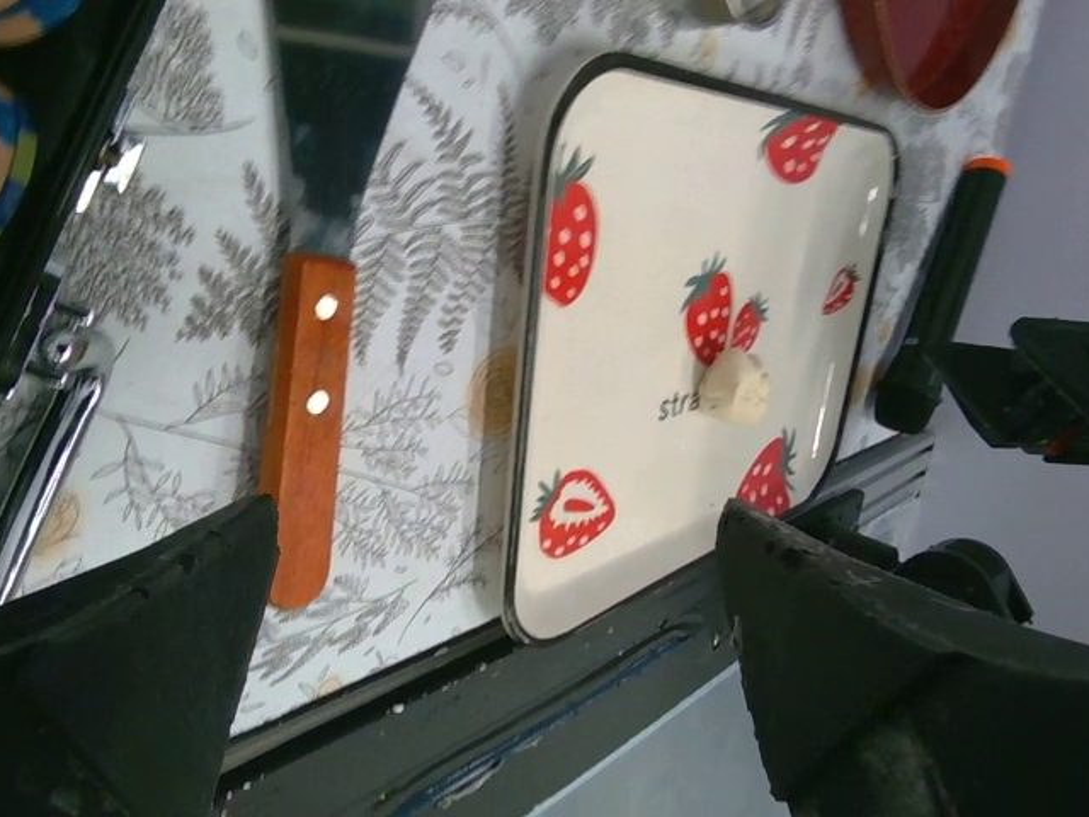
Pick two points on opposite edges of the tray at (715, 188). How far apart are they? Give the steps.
True size ≈ 27.5 cm
Edges: (633, 593), (734, 86)
Apparent size = √((734 - 633)² + (593 - 86)²) = 517 px
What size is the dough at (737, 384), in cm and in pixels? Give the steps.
True size ≈ 3.8 cm
Edges: (726, 419), (748, 352)
Apparent size = √((748 - 726)² + (419 - 352)²) = 71 px
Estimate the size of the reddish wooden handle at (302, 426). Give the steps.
True size ≈ 11.3 cm
Edges: (286, 607), (318, 256)
Apparent size = √((318 - 286)² + (607 - 256)²) = 352 px
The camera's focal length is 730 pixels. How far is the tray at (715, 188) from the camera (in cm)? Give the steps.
Depth = focal length · true size / apparent size = 730 · 27.5 / 517 = 38.8 cm
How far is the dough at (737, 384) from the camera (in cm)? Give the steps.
Depth = focal length · true size / apparent size = 730 · 3.8 / 71 = 39.1 cm
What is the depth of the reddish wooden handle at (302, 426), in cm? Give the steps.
Depth = focal length · true size / apparent size = 730 · 11.3 / 352 = 23.4 cm
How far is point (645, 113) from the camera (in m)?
0.315
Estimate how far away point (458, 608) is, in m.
0.329
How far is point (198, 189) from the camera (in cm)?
20.3
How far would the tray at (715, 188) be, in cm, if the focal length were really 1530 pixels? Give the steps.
Depth = focal length · true size / apparent size = 1530 · 27.5 / 517 = 81.4 cm
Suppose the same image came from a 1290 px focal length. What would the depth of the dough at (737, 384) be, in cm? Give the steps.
Depth = focal length · true size / apparent size = 1290 · 3.8 / 71 = 69.0 cm
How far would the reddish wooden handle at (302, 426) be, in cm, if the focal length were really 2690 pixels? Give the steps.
Depth = focal length · true size / apparent size = 2690 · 11.3 / 352 = 86.4 cm
